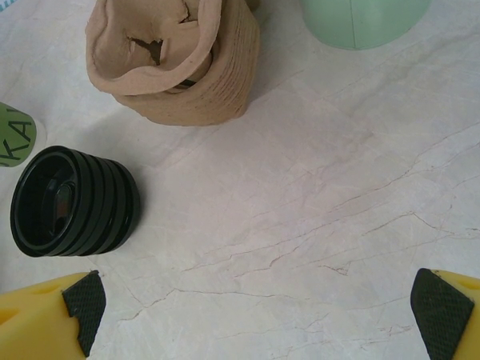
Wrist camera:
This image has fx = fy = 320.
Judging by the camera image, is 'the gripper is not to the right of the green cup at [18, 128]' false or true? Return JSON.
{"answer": "false"}
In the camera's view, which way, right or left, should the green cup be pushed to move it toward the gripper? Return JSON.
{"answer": "right"}
